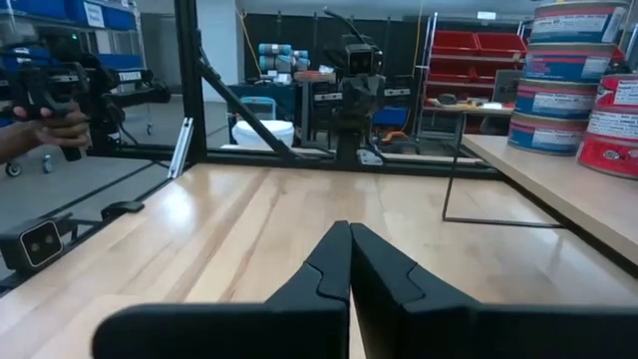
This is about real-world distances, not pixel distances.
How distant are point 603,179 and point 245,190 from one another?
0.531 metres

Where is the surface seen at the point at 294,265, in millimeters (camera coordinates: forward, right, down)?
(404, -32, 105)

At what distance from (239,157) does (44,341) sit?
1.794ft

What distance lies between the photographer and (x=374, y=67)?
1.900ft

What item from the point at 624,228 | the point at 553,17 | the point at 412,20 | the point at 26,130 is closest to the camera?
the point at 624,228

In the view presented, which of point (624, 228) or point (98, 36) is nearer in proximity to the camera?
point (624, 228)

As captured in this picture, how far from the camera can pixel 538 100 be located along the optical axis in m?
0.382

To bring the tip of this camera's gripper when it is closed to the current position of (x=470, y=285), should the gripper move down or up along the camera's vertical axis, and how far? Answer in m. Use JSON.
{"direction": "down", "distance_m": 0.105}

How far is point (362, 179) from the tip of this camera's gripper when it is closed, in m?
0.614

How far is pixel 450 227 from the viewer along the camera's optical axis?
51.8cm

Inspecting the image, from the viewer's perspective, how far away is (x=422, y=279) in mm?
68

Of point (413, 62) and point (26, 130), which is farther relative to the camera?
point (413, 62)

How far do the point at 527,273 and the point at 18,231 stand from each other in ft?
1.973

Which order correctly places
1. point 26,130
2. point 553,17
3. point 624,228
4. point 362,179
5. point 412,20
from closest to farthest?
point 624,228 < point 553,17 < point 26,130 < point 362,179 < point 412,20

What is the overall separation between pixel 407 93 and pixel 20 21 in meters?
4.361

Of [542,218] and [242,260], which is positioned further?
[542,218]

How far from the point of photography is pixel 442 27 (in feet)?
12.352

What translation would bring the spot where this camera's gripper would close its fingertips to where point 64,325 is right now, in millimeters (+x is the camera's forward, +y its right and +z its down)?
(188, -250, 116)

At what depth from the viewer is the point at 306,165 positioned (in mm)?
772

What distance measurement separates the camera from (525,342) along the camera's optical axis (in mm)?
35

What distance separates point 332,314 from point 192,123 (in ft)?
2.584

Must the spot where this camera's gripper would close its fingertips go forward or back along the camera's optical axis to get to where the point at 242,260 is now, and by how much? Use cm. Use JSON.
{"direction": "forward", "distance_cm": 29.9}

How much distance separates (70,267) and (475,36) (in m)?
4.287

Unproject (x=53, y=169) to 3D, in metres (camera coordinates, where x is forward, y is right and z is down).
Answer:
(3.357, -2.820, -0.136)

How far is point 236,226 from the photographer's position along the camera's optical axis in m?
0.492

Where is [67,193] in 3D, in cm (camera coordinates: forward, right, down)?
(277.8, -221.1, 10.6)

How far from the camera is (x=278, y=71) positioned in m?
2.953
